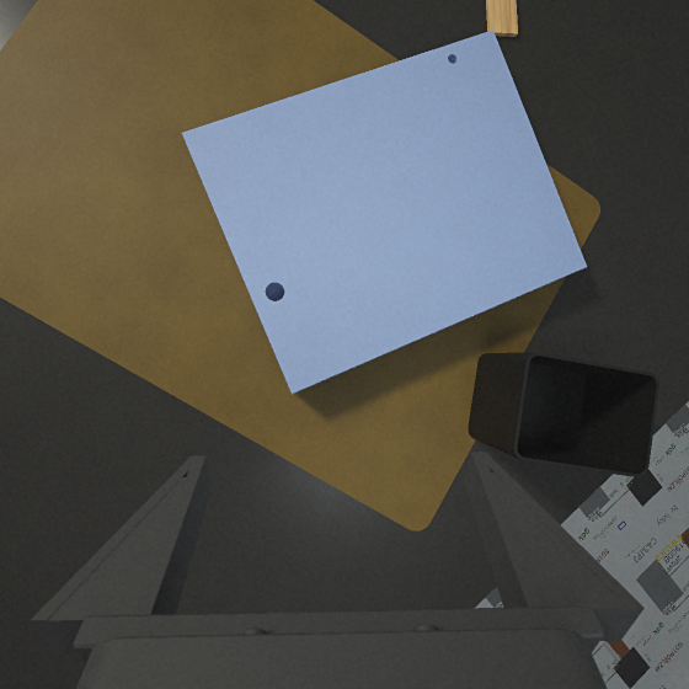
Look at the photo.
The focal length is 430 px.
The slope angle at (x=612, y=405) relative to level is 90 deg.
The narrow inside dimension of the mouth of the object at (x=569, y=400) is 58 mm.
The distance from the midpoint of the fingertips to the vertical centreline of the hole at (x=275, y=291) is 79 mm.
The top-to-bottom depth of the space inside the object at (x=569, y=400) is 60 mm.
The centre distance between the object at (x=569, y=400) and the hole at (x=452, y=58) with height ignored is 241 mm.
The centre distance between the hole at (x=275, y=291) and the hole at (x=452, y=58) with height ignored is 196 mm.
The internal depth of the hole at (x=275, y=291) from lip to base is 16 mm.
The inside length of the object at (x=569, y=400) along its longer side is 82 mm.
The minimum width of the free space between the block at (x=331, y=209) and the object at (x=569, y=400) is 30 mm.
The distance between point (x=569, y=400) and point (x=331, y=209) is 217 mm.
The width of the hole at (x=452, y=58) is 6 mm.
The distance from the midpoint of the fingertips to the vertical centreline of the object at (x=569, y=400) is 157 mm.
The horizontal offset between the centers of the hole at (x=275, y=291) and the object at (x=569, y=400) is 195 mm.
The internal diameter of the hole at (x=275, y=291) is 12 mm.
